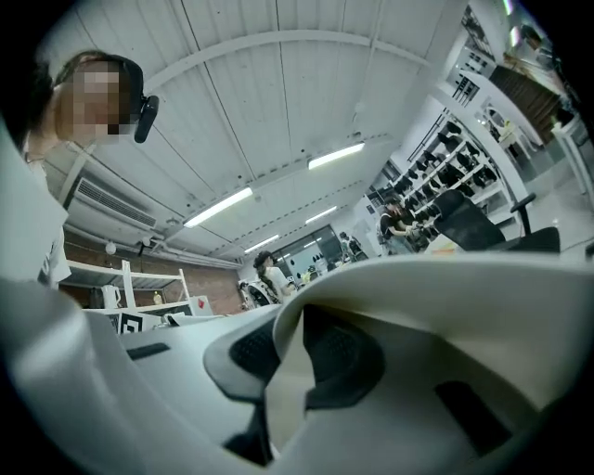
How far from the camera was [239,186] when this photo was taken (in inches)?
90.60

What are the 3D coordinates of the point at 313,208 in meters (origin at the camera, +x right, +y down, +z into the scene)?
(0.542, -0.878, 4.555)

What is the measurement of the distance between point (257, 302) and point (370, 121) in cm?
355.7

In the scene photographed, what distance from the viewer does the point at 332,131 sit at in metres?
2.058

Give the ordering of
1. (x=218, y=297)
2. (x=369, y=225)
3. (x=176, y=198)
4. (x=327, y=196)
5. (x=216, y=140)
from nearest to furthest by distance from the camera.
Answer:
1. (x=216, y=140)
2. (x=176, y=198)
3. (x=218, y=297)
4. (x=327, y=196)
5. (x=369, y=225)

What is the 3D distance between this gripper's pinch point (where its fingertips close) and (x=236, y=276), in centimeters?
589.2

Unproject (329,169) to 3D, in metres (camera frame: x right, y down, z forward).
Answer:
(0.749, -1.526, 3.038)

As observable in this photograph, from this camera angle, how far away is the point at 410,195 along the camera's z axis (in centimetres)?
250.5

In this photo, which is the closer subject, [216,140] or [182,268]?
[216,140]

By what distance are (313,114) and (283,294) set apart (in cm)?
238.0

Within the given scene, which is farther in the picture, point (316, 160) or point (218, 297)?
point (218, 297)

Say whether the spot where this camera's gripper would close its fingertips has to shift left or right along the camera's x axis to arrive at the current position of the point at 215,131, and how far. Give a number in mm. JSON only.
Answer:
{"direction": "left", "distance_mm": 945}

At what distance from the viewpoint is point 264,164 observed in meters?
2.148

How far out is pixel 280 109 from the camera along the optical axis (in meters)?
1.407

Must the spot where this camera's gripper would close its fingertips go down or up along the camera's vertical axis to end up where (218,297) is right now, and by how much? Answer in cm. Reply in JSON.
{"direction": "down", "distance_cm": 174.0}

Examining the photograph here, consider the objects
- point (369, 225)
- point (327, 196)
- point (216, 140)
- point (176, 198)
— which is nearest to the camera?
point (216, 140)

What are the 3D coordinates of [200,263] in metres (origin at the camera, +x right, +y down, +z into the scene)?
(-2.562, 0.783, 3.268)

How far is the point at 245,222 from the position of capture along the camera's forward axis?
11.450ft

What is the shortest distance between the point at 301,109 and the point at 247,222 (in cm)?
278.2

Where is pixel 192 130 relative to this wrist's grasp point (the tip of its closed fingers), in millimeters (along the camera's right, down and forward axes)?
(-1148, -1211, 1007)

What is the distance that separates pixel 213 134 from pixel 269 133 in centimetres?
73.5

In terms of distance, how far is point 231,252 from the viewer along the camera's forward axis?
4.401m

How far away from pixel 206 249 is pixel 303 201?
3.150 metres

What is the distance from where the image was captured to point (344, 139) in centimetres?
234.6

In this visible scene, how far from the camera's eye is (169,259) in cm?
228.8

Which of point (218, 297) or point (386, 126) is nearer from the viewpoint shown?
point (386, 126)

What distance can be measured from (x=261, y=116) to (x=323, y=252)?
4.239 meters
